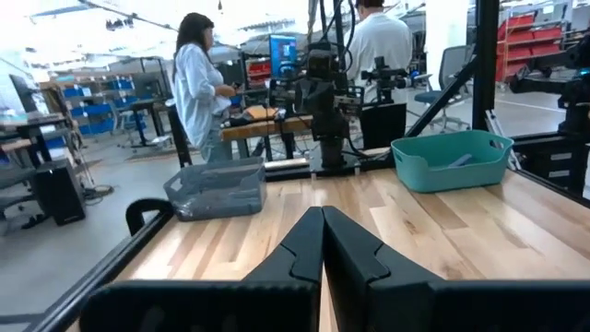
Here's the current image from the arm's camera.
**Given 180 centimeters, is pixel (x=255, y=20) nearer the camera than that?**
no

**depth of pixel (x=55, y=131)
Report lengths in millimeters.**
About 3902 millimeters from the camera.

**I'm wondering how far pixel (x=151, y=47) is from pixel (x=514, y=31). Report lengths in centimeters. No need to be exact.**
Close to 596 centimeters.

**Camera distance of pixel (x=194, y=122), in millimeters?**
It's 1738 millimeters away.

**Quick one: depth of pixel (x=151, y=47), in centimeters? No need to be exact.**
Maybe 482 centimeters.

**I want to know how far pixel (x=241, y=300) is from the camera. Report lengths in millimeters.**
35 millimeters from the camera.

